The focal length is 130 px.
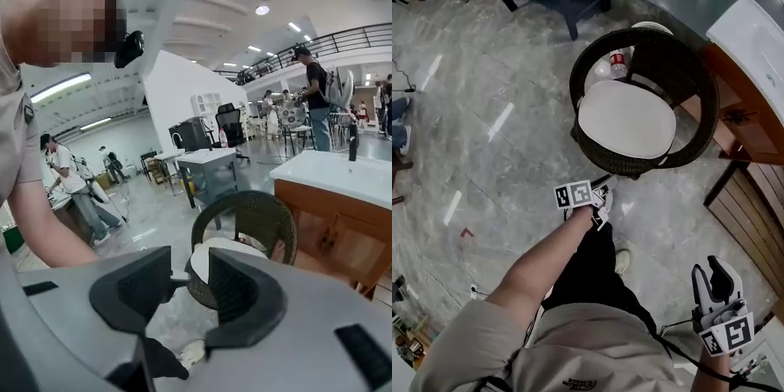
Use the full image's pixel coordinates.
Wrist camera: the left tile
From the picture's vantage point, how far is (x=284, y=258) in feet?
1.415

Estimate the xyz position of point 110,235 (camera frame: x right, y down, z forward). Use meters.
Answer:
(-1.338, 0.646, 1.859)

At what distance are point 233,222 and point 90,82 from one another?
13.150ft

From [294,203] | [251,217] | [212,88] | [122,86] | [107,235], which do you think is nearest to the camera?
[294,203]

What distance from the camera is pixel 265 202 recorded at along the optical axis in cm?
60.5

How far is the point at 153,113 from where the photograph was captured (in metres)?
2.821

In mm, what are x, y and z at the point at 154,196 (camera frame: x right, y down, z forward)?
(-922, 7, 2890)

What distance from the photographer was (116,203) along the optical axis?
3.127 metres

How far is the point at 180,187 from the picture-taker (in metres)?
2.921

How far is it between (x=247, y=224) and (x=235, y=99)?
5191 millimetres

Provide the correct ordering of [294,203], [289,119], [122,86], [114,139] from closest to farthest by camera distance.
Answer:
[294,203] → [289,119] → [122,86] → [114,139]

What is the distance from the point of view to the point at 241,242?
75.2 cm

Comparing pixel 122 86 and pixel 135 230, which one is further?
pixel 122 86

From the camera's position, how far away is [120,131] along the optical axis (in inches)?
183.58

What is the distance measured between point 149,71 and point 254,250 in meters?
3.602

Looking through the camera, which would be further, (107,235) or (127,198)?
(127,198)

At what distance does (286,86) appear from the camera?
3.898 m

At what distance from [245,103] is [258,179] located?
453.9 cm

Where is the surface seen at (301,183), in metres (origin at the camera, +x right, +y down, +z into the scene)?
(0.424, -0.042, 0.453)

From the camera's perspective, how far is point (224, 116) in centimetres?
230.3

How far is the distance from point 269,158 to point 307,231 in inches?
84.01

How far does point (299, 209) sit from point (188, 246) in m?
1.125

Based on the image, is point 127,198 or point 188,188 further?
point 127,198
